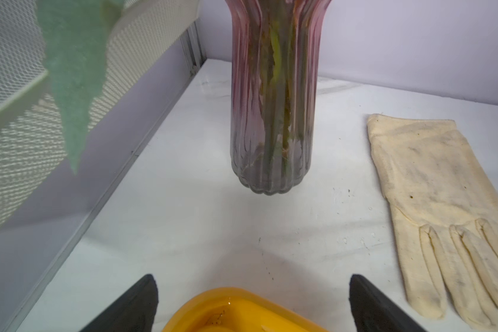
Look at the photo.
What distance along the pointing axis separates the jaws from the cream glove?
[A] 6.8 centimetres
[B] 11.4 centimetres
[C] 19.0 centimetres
[B]
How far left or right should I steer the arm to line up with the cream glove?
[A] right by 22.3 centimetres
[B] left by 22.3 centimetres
[A]
